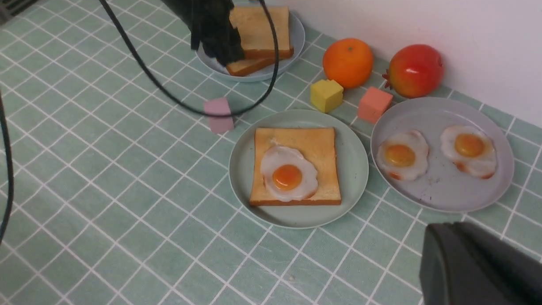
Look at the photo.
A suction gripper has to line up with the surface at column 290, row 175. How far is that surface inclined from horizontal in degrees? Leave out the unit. 6
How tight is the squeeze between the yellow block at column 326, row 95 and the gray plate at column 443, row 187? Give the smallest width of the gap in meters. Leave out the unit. 0.065
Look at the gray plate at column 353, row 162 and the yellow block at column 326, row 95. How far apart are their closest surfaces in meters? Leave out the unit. 0.013
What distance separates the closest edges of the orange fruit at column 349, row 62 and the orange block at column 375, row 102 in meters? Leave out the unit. 0.023
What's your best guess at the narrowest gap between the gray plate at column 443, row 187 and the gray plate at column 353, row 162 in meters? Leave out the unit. 0.013
